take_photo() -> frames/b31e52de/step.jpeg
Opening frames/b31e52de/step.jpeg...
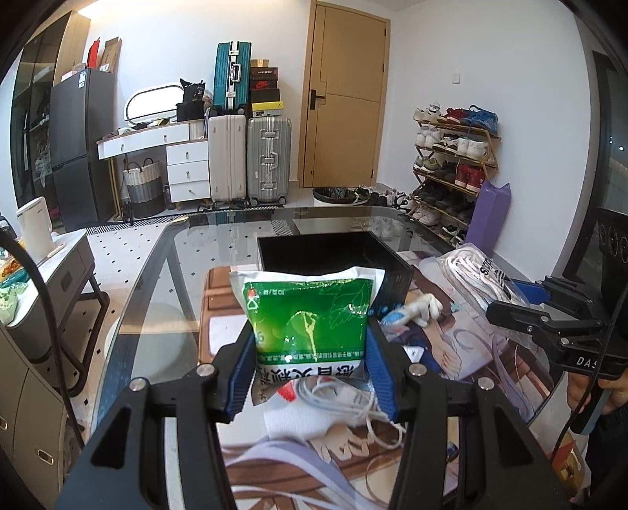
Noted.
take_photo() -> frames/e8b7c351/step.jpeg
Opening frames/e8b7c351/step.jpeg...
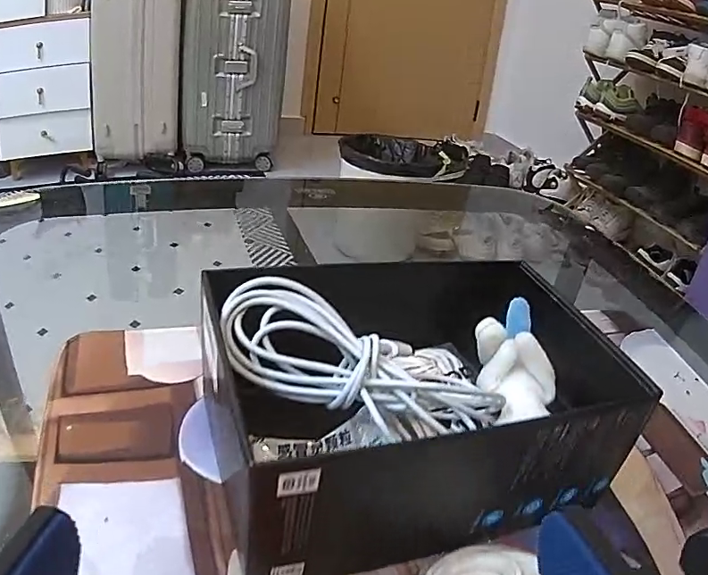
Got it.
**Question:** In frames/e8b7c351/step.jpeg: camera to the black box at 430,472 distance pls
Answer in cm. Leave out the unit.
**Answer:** 17.3

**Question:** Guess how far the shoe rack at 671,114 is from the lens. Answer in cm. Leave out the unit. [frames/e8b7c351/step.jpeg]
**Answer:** 145.2

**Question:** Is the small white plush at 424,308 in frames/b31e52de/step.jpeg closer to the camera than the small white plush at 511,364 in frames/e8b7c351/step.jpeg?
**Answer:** no

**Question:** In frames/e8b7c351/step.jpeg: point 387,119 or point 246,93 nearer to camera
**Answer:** point 246,93

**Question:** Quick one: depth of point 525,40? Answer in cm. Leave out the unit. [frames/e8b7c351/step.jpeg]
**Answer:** 231.7

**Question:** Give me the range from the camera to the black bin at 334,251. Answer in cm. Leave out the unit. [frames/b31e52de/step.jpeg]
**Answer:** 35.0

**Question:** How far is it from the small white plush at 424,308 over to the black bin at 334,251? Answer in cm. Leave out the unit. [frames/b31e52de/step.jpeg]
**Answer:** 15.2

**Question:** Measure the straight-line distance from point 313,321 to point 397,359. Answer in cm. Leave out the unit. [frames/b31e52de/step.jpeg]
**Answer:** 4.2

